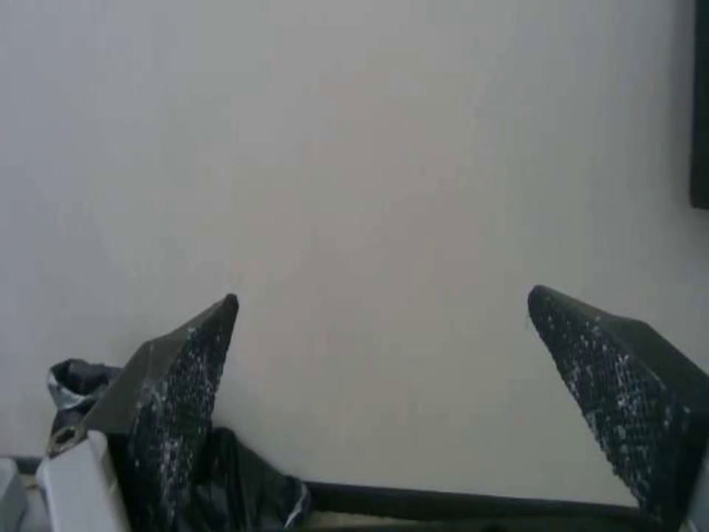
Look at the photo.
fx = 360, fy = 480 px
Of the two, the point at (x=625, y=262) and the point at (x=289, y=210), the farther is the point at (x=289, y=210).
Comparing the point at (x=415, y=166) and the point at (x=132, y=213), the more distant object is the point at (x=132, y=213).
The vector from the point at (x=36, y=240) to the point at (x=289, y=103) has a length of 65.0 cm.
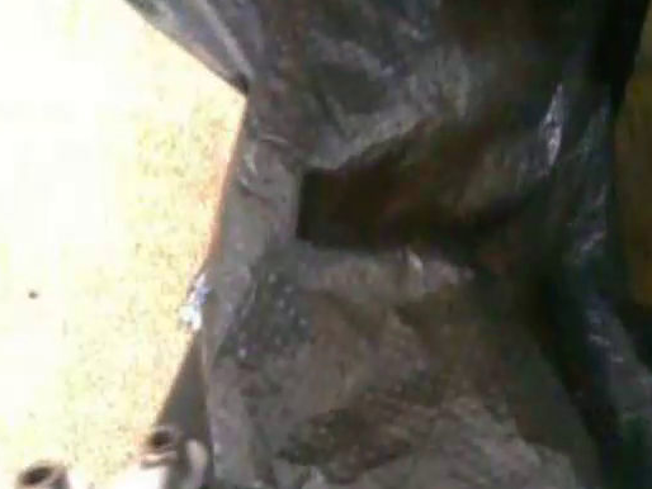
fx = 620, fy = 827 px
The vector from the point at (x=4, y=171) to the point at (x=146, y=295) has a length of 9.8 cm.
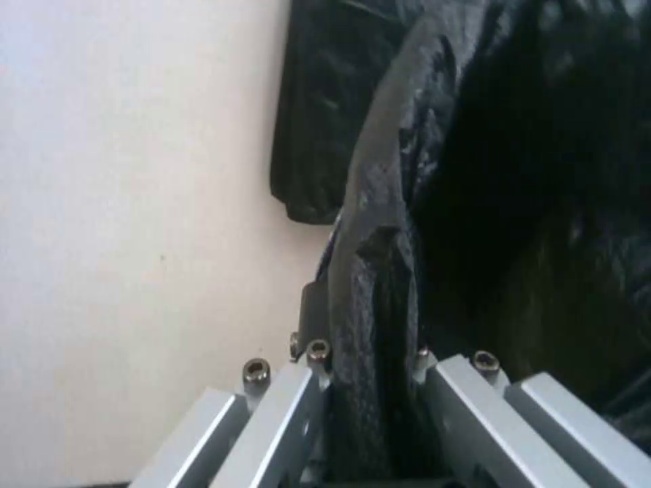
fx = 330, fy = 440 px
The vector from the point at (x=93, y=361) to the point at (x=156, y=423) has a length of 10.8 cm.
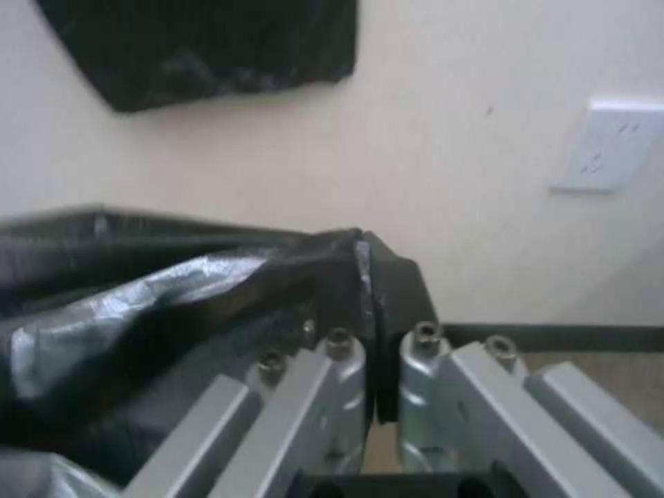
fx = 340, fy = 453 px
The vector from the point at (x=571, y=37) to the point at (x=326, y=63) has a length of 25.4 cm.
